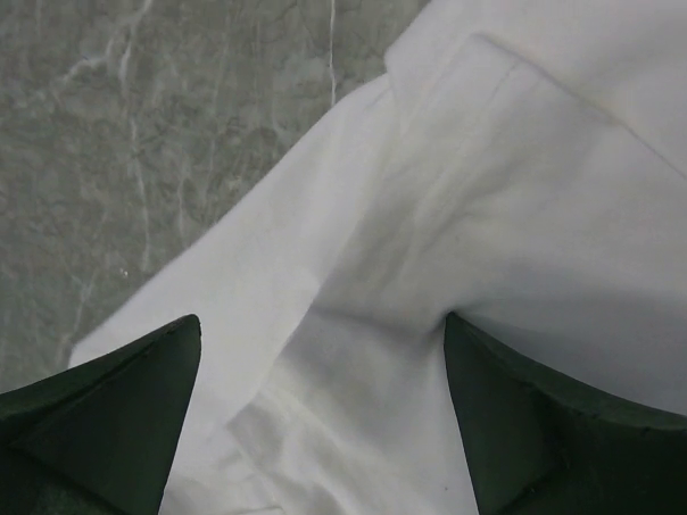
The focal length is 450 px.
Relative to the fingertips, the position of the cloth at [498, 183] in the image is higher.
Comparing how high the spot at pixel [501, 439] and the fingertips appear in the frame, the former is lower.
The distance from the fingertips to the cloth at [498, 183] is 7.1 cm.
